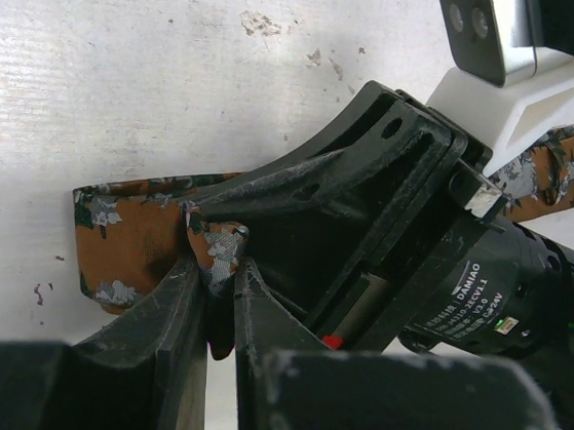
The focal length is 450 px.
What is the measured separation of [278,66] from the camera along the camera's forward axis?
0.22m

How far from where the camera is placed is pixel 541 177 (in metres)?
0.37

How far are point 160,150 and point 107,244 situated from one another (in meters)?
0.06

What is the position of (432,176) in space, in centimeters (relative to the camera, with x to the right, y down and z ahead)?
(4.2, -1.1, 13.5)

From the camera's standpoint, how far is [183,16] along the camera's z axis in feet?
0.61

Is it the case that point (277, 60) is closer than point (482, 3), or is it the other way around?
point (482, 3)

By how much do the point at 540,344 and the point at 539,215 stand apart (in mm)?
236

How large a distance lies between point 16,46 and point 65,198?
0.192ft

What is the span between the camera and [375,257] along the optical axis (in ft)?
0.48

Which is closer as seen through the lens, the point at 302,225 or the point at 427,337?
the point at 302,225

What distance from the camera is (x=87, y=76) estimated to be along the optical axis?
167 mm

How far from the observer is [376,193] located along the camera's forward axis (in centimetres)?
14.3

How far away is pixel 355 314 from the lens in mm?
154

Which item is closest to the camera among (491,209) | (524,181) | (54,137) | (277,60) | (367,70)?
(491,209)

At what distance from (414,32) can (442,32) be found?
2.6 centimetres

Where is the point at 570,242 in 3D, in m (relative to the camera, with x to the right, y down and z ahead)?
(0.245, 0.024, 0.415)

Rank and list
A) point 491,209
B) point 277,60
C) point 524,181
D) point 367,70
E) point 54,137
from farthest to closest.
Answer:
1. point 524,181
2. point 367,70
3. point 277,60
4. point 54,137
5. point 491,209

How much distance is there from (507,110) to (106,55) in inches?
5.69

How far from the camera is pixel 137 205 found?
0.474ft

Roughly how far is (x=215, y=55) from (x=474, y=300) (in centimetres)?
14.5

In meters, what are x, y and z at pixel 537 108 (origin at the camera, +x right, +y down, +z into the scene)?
(0.074, -0.032, 0.141)

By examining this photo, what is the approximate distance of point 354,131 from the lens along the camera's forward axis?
16.8 cm

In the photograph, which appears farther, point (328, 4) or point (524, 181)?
point (524, 181)
